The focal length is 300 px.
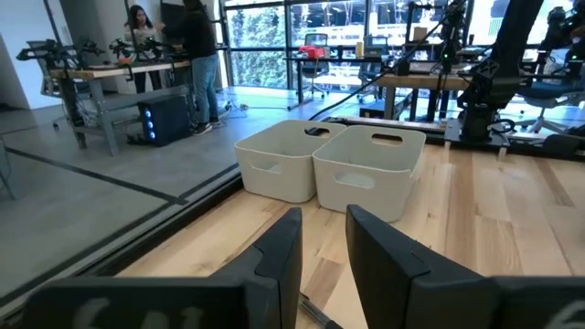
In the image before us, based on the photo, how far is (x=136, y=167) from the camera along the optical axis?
2.860 m

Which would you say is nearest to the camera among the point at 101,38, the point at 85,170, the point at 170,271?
the point at 170,271

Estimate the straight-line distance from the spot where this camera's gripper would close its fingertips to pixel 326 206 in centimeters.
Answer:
33.8

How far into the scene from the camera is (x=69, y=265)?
5.287 ft

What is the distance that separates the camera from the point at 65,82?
317.3cm

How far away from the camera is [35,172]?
2801 mm

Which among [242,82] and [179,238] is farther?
[242,82]

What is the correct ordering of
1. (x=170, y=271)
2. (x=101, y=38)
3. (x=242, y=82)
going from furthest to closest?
(x=242, y=82) > (x=101, y=38) > (x=170, y=271)

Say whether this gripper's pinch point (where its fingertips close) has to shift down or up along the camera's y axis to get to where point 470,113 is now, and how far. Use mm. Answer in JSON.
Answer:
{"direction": "up", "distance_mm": 138}

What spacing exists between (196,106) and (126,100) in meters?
0.758

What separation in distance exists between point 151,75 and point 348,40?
8.177 ft

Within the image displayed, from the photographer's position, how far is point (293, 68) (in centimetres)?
439.6

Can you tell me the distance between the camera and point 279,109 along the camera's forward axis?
456.2 cm

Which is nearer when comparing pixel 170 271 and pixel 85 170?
pixel 170 271

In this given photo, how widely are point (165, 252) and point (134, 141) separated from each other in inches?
146.24

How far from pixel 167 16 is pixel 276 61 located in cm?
161.2

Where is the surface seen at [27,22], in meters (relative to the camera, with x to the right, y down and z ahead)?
(-3.433, -1.861, 3.772)

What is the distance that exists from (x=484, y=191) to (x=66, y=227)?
7.846ft

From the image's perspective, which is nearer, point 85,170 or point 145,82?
point 85,170

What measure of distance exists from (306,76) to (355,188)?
3833 millimetres

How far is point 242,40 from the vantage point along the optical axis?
4567 mm

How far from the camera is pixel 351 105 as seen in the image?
3.554 meters

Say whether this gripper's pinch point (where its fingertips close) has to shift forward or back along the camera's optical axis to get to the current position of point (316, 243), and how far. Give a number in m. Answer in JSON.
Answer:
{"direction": "forward", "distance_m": 0.264}

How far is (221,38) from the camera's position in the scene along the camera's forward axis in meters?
4.663

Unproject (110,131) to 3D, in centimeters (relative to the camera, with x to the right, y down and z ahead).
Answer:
(-199.2, -39.1, 315.6)

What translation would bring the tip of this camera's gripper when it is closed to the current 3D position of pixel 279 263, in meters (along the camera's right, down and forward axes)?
(-0.014, 0.002, -0.045)

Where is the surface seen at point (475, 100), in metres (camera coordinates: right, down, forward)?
(0.387, -0.143, 0.632)
